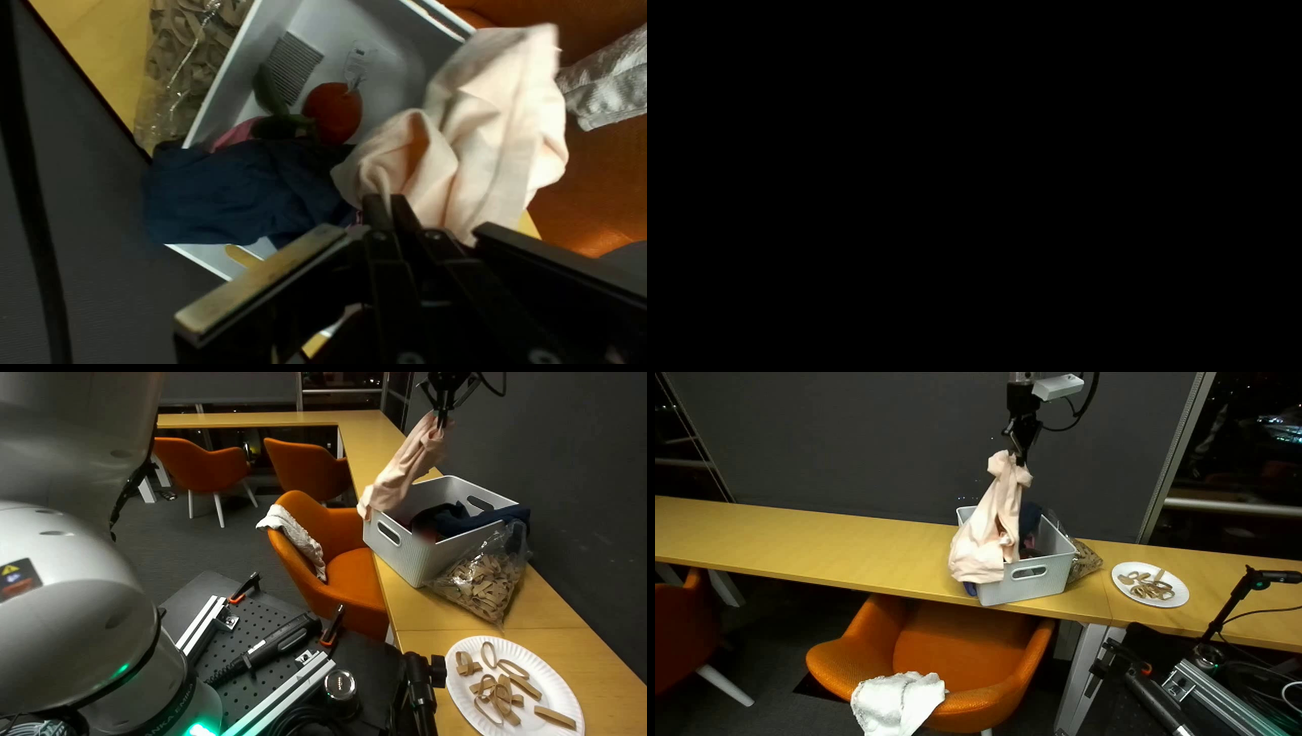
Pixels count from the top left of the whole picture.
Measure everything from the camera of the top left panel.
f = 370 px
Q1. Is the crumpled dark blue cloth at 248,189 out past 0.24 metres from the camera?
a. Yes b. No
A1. a

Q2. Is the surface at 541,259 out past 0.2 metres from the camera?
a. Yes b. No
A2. b

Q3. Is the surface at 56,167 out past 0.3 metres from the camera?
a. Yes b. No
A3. a

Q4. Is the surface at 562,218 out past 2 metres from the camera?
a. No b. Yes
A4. a

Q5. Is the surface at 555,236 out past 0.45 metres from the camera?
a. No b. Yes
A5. b

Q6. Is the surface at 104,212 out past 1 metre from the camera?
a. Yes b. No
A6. b

